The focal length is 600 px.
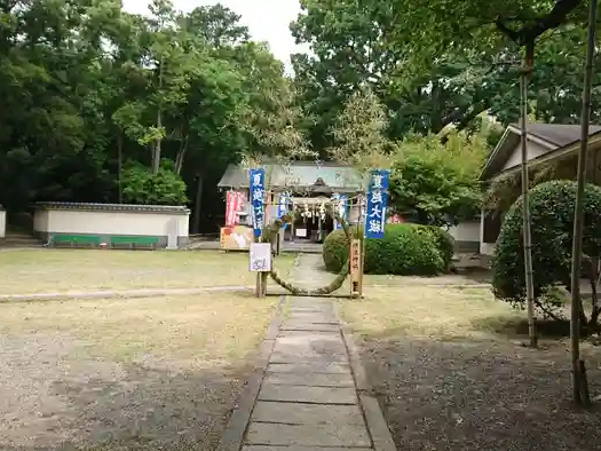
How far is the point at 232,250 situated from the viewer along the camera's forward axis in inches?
1092

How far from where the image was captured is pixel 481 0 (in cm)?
604

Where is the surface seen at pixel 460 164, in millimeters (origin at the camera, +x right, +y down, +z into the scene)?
(5201, -1987, 19342)

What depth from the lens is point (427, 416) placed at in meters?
4.50

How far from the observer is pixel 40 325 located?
8308 millimetres

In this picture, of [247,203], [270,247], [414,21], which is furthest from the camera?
[247,203]

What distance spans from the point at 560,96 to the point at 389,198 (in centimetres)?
1215

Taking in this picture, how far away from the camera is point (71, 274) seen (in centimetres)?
1589

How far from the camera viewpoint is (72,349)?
6.77 metres

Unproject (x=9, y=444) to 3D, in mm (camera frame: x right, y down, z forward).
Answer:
(-1811, 1367, 3828)

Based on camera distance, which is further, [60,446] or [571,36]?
[571,36]

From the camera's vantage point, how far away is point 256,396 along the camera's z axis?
4.91 metres

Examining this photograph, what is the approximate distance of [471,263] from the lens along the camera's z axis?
2159 centimetres

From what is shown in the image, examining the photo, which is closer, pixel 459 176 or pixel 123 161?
pixel 459 176

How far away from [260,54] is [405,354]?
26736mm

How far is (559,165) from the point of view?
13168mm

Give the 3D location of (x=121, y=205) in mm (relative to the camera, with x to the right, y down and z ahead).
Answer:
(-9005, -1011, 30783)

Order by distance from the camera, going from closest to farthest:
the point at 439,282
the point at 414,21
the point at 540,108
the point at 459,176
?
1. the point at 414,21
2. the point at 439,282
3. the point at 459,176
4. the point at 540,108

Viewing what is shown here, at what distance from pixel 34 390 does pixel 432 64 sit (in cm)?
565

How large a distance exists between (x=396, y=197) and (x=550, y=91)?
11527 millimetres

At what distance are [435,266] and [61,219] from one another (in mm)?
20747

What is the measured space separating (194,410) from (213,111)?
28.4m

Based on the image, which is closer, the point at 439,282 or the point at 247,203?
the point at 439,282
